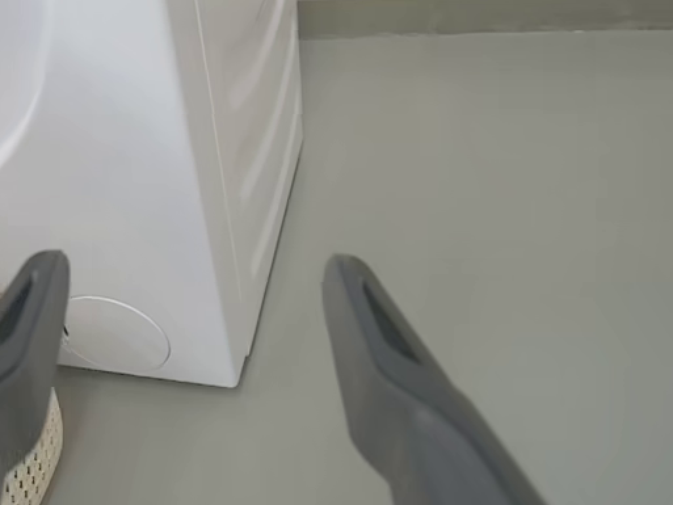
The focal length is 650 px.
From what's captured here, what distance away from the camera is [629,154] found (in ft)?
2.734

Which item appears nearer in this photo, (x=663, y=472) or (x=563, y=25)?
(x=663, y=472)

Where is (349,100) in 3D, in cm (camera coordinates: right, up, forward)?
(2.0, 21.7, 94.9)

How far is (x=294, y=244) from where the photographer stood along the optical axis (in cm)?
72.8

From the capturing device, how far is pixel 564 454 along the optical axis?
21.94 inches

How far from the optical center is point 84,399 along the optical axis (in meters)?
0.582

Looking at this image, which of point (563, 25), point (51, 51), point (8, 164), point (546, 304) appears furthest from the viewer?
point (563, 25)

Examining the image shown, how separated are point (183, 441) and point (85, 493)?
88 mm

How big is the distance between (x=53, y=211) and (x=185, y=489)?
0.799 ft

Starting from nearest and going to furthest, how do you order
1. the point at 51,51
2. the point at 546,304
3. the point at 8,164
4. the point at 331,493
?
the point at 51,51 < the point at 8,164 < the point at 331,493 < the point at 546,304

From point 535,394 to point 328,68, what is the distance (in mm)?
607

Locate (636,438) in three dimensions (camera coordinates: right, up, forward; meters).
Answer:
(0.217, -0.135, 0.568)

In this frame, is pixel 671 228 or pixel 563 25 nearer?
pixel 671 228

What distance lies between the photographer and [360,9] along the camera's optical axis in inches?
41.87

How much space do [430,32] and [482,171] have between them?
37.0 cm

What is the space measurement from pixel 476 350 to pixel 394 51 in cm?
58.6

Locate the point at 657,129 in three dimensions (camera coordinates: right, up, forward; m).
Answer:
(0.375, 0.150, 0.868)

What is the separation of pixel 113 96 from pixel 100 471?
0.327 meters

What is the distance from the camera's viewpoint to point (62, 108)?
377 mm

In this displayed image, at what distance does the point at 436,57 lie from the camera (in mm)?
1034

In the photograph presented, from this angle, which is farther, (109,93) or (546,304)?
(546,304)

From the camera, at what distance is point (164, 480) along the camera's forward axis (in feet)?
1.738

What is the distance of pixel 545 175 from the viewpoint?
81.1 centimetres
